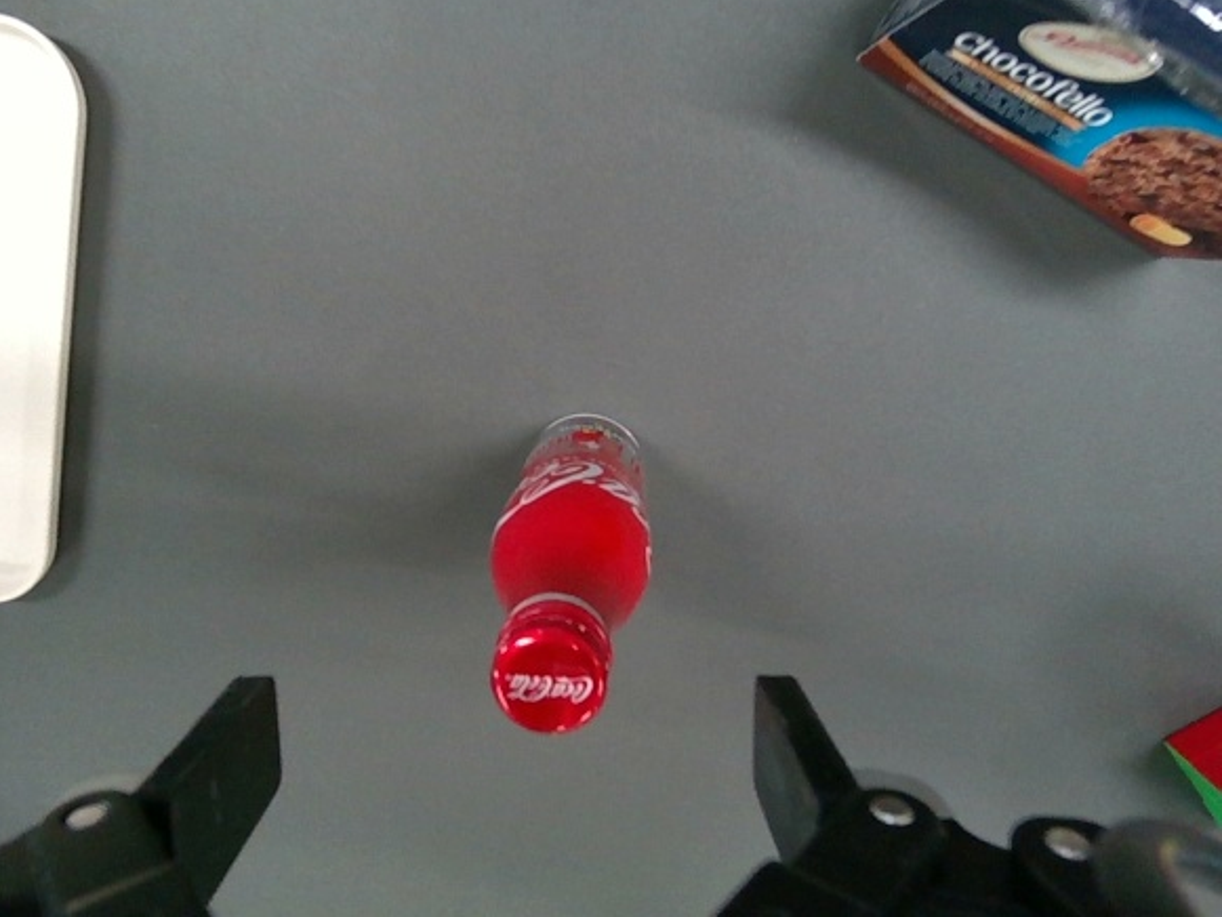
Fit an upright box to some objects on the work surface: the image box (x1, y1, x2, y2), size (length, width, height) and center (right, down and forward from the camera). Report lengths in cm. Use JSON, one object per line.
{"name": "red Coca-Cola bottle", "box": [490, 414, 650, 732], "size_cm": [4.7, 4.1, 18.8], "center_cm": [-1.1, 1.9, 28.0]}

